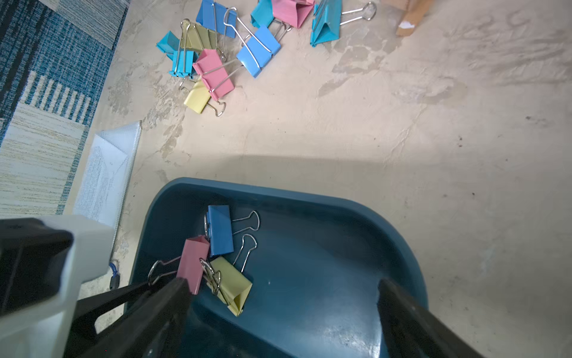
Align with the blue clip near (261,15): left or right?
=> left
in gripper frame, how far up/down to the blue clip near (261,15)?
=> up: 149 mm
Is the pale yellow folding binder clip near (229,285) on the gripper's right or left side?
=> left
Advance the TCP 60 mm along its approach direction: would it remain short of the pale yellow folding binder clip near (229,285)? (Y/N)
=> Y
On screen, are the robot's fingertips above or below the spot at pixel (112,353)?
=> above
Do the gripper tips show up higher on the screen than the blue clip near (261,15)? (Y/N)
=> N
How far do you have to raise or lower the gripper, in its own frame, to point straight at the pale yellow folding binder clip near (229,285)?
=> down: 96 mm
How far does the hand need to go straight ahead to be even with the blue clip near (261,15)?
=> 274 mm
